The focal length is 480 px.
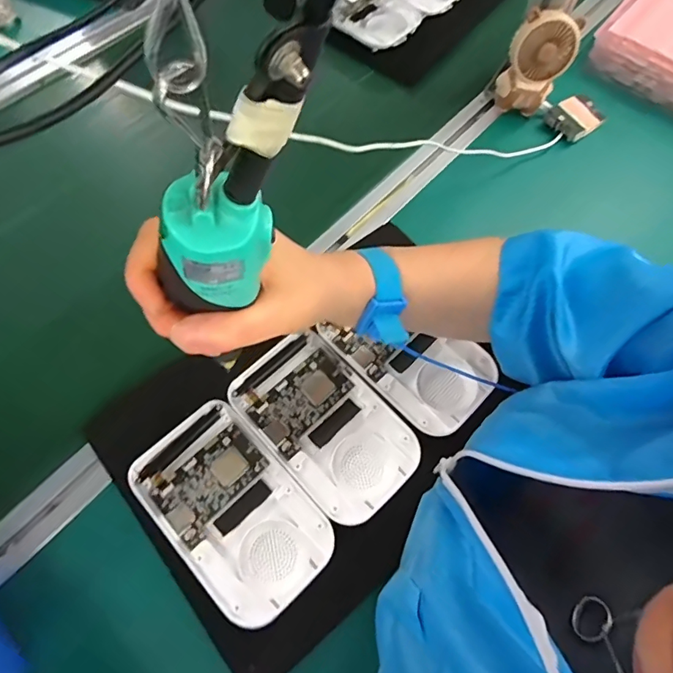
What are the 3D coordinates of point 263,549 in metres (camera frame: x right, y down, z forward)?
(-0.056, 0.164, 0.368)

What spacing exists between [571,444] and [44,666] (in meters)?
0.39

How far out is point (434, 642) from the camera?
0.775 feet

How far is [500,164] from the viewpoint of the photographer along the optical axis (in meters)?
0.54

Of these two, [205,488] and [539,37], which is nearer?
[205,488]

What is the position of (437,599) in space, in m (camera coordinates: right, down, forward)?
(0.051, 0.133, 0.242)

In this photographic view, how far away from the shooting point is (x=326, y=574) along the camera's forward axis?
357 mm

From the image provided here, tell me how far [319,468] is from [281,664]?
136 millimetres

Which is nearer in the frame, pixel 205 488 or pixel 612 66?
pixel 205 488

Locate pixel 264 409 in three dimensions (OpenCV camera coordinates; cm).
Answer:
(-6.1, 6.2, 40.7)

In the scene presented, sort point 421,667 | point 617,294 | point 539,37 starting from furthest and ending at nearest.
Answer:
point 539,37 > point 617,294 > point 421,667

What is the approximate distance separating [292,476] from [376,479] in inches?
2.66

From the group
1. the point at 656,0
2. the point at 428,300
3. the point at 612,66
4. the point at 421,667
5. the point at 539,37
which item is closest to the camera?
the point at 421,667

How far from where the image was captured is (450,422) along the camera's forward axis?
403 mm

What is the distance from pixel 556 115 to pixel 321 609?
0.57m

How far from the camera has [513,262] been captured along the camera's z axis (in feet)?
1.13

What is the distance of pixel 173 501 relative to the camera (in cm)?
37.5

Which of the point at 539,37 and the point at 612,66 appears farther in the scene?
the point at 612,66

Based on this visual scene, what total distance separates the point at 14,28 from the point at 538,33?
0.66m

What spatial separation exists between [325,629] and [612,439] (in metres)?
0.24

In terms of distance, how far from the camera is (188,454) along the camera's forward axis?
391 mm

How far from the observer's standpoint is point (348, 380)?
1.381 feet

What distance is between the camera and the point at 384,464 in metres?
0.39
